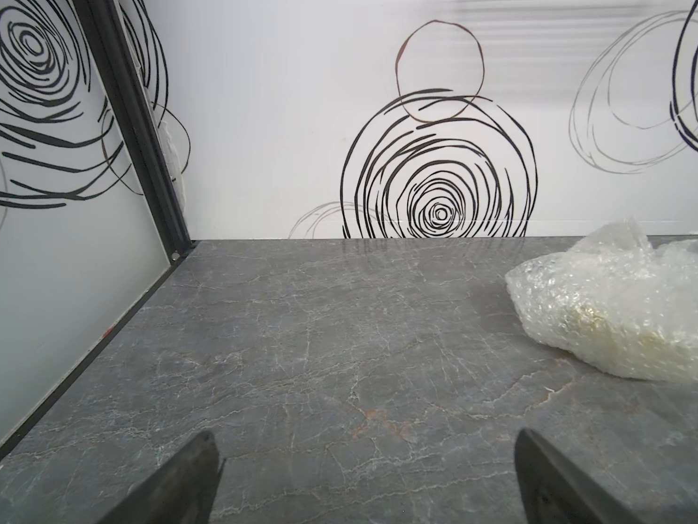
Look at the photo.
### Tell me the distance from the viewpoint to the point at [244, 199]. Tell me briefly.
It's roughly 49.6 centimeters from the lens.

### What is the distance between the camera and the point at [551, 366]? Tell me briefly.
I'd say 26.6 centimeters.

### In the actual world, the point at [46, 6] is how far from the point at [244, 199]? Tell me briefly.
Just about 26.6 centimeters.

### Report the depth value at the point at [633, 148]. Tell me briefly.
Somewhere near 42.7 centimeters.

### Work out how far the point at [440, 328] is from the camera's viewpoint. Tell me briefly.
I'd say 30.8 centimeters.

